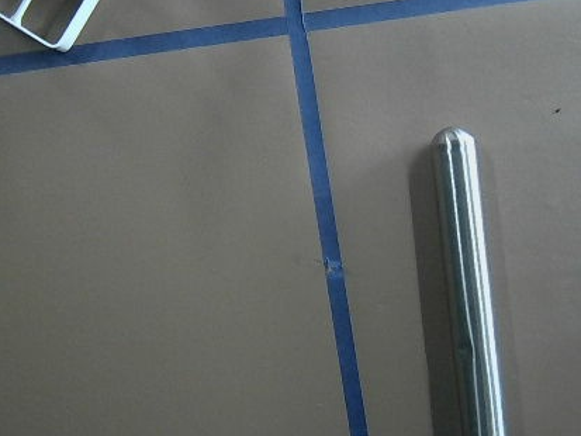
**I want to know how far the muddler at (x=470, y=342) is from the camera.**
The muddler at (x=470, y=342) sits about 13.7 inches away.

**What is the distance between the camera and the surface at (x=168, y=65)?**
Close to 13.8 inches.

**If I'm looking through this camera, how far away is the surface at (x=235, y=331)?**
The surface at (x=235, y=331) sits about 14.3 inches away.

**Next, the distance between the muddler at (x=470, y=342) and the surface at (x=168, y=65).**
About 8.6 inches apart.

